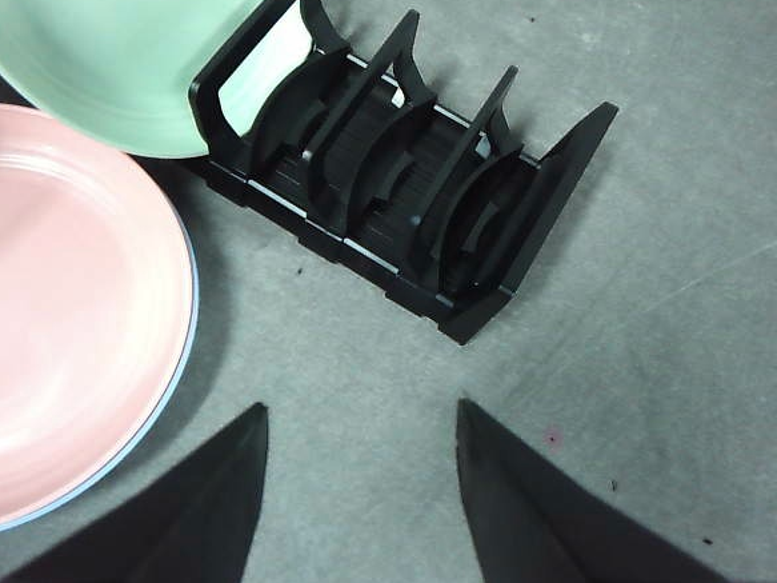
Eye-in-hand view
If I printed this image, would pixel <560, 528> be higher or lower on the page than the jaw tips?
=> lower
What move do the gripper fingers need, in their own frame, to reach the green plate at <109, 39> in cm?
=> 12.2 to the left / 7.4 up / 21.0 forward
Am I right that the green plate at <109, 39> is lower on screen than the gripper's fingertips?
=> no
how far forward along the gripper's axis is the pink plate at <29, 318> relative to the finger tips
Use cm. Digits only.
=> 16.6
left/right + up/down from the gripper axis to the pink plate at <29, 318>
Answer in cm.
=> 16.4 to the left / 5.4 down
